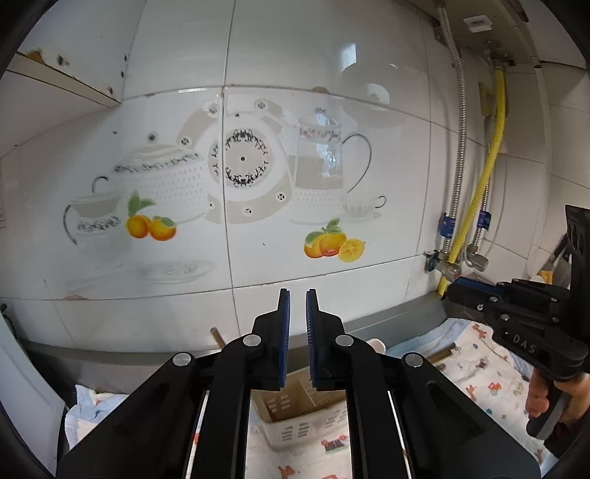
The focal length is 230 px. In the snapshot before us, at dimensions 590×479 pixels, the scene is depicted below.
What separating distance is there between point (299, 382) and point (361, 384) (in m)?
0.25

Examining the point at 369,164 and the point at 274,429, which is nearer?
the point at 274,429

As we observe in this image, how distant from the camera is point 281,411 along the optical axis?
0.859ft

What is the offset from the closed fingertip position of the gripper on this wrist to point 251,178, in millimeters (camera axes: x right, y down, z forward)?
(-52, -104, 121)

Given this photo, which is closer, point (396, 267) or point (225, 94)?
point (225, 94)

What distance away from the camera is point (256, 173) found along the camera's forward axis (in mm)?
251

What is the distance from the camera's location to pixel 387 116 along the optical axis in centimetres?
27.9

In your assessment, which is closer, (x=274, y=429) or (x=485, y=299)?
(x=485, y=299)

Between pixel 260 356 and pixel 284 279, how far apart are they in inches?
9.49

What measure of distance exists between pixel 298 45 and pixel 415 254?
398 mm

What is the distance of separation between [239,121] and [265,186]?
82 mm

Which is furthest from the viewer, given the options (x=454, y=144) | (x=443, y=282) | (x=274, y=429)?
(x=443, y=282)

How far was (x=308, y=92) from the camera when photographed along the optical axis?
23.5cm

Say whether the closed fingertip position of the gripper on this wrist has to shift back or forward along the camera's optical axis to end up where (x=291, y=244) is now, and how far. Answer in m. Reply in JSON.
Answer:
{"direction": "forward", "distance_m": 0.167}

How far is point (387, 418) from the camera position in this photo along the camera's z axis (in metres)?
0.04

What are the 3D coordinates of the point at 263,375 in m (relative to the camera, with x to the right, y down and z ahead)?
(-0.011, 0.044, 0.063)

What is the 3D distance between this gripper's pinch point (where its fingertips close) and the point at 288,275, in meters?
0.18

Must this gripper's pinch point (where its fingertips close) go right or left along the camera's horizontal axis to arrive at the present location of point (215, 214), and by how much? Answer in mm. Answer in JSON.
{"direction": "left", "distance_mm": 95}

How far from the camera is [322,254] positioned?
319 millimetres

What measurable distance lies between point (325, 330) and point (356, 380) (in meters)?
0.03

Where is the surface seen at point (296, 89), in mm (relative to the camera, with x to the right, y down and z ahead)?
(-1, -178, 229)

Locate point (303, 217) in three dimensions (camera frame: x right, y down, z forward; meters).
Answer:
(0.007, -0.027, 0.289)

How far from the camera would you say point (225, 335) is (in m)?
0.31

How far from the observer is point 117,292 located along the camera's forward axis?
233 mm

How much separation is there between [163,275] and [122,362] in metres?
0.19

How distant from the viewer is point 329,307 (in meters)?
0.36

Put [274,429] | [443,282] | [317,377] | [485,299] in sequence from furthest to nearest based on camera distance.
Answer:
[443,282]
[274,429]
[485,299]
[317,377]
